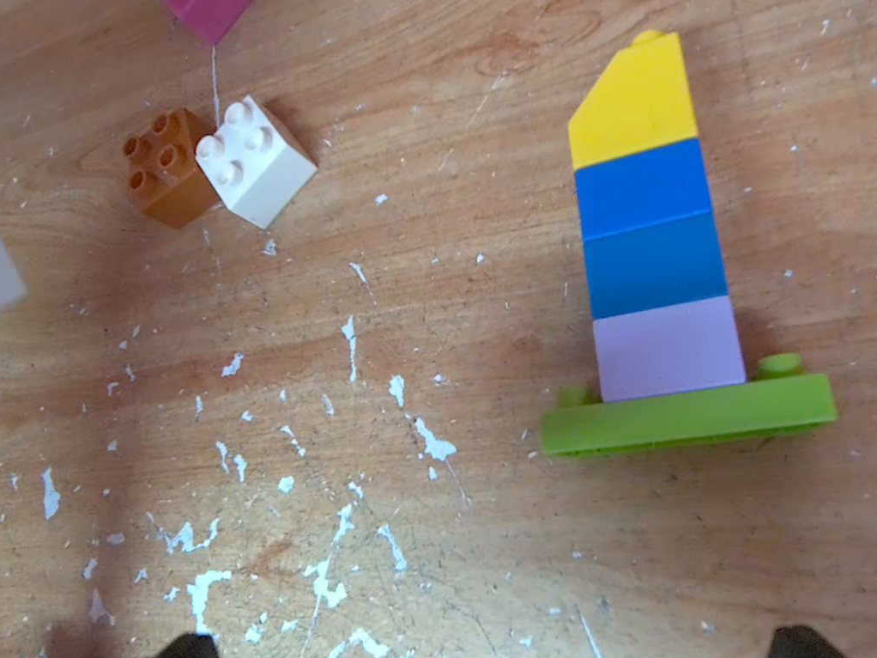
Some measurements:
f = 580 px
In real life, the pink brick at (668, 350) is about 3cm long.
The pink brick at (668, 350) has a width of 2cm.
